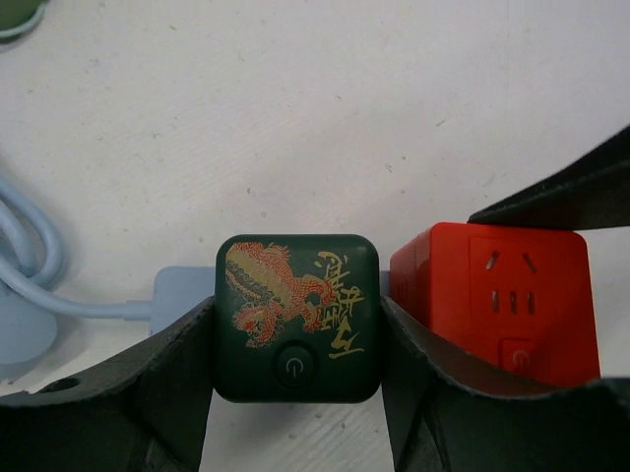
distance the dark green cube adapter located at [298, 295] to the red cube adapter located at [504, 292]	0.07 meters
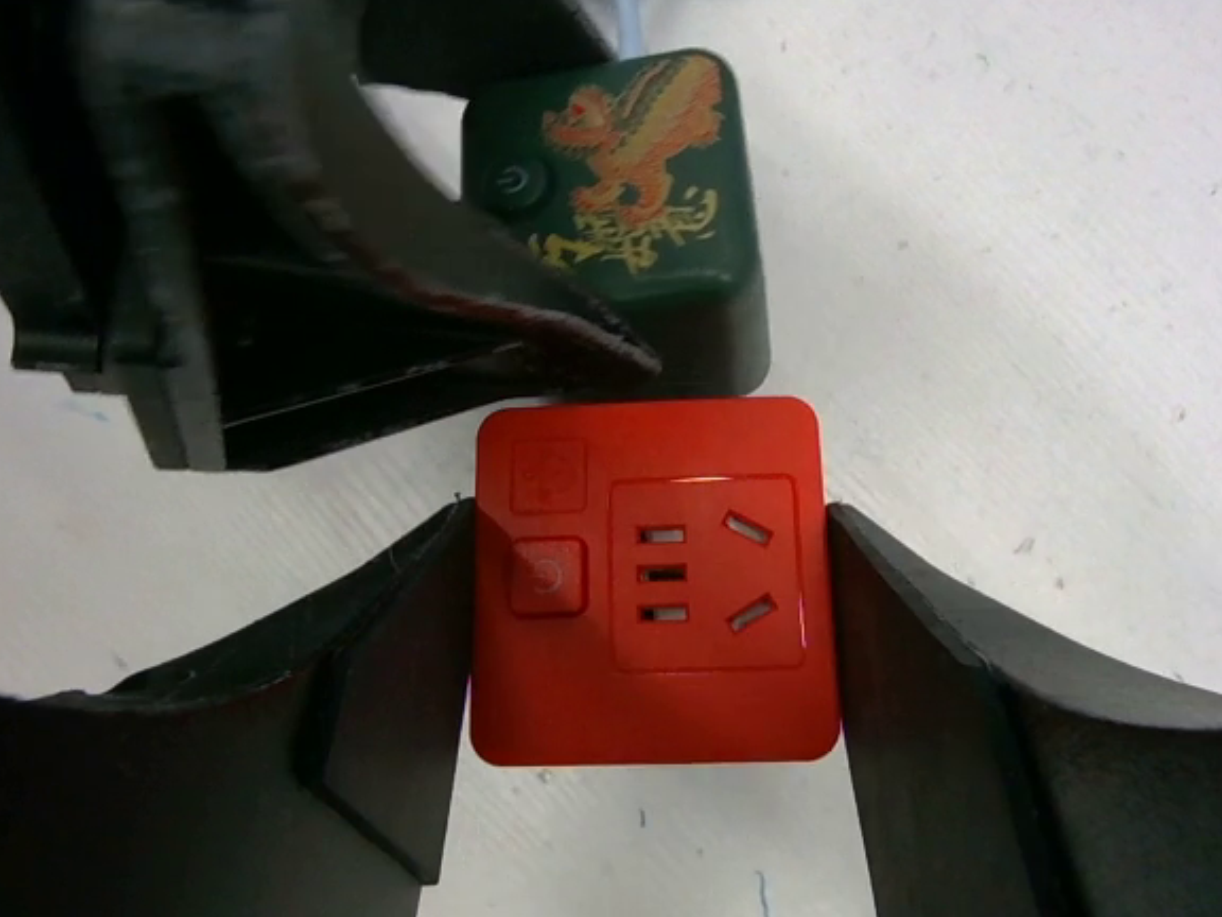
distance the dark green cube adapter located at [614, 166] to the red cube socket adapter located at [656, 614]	0.08 meters
